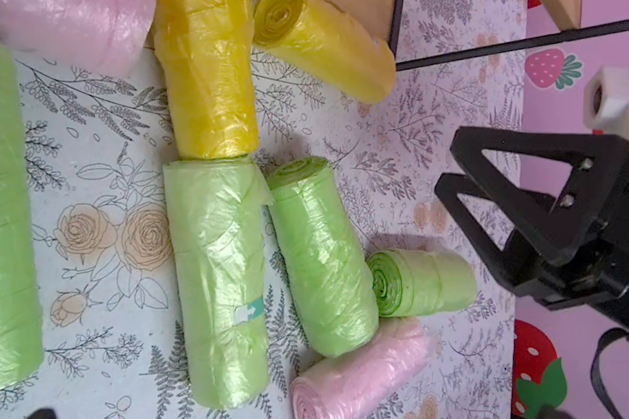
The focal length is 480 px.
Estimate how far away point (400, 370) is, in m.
0.400
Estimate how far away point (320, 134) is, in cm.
40.6
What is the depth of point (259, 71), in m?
0.361
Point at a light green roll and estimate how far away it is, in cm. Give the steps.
Pixel: (216, 191)
Edges: (178, 287), (263, 279)
Size in the image = √((263 - 178)² + (287 - 279)²) = 85 px
Physical size ≈ 4.9 cm
Distance from the camera = focal length · physical size / size in the image = 480 · 4.9 / 85 = 27.7 cm
